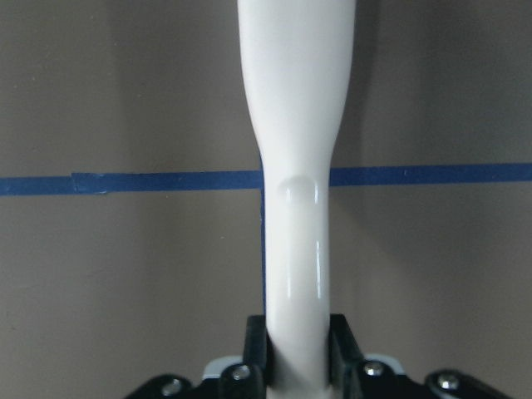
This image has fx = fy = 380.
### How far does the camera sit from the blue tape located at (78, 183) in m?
roughly 0.198 m

